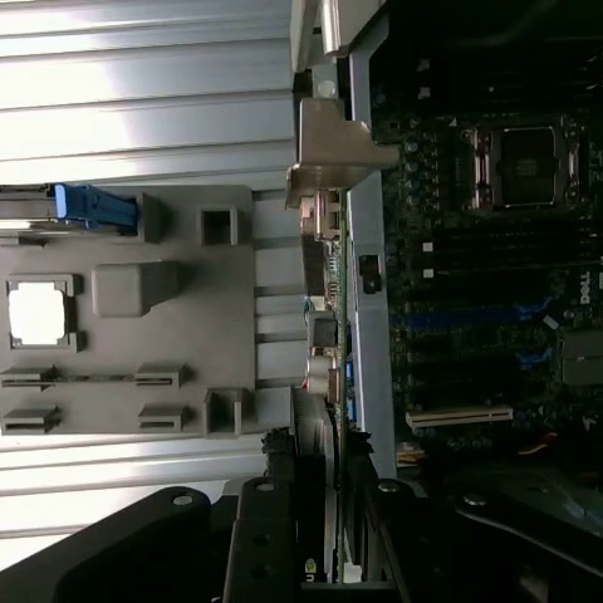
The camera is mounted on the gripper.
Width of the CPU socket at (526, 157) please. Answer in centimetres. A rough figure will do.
8 centimetres
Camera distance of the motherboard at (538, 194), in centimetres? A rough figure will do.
39 centimetres
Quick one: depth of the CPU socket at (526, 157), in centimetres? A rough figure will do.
39 centimetres
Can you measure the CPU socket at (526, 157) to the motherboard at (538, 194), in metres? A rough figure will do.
0.03 metres
